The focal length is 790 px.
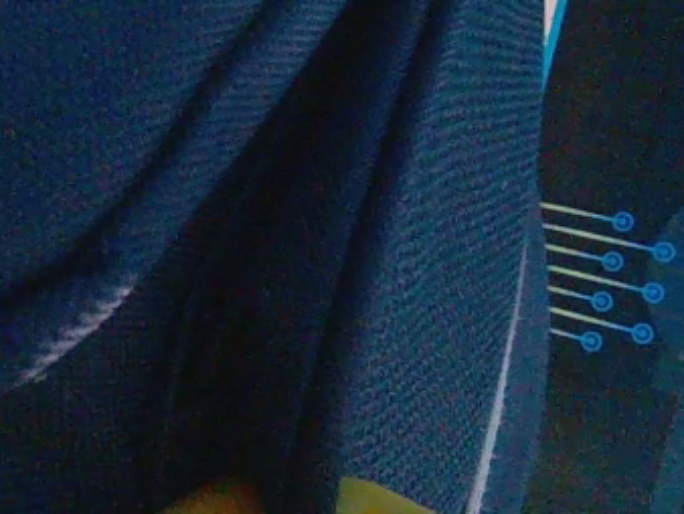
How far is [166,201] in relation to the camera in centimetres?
7.4

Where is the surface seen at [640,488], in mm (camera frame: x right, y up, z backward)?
(257, -200, -700)

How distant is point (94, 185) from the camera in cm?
6.9

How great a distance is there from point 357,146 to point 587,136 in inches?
27.36

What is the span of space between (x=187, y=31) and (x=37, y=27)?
0.57 inches

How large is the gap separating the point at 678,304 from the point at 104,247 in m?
0.703

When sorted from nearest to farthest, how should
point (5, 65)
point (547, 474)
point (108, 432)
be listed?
1. point (5, 65)
2. point (108, 432)
3. point (547, 474)

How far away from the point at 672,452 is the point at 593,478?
0.230ft

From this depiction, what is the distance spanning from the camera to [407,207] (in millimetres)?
87

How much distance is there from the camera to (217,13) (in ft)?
0.251

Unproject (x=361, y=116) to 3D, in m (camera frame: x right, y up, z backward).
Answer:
(0.002, 0.016, -0.088)

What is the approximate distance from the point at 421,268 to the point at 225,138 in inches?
1.17

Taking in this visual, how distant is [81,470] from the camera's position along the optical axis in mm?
83

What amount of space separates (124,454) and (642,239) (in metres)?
0.690

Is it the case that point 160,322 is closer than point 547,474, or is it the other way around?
point 160,322

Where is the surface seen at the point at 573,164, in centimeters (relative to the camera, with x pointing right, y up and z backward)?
(21.3, 8.5, -74.0)

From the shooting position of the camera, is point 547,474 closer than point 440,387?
No

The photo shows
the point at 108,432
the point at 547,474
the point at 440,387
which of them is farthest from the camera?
the point at 547,474

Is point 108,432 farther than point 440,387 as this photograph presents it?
No

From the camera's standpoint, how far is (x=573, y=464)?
72.2 cm

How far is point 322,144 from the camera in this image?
0.089 meters

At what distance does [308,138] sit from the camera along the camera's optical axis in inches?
3.56

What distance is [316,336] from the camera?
0.081 meters
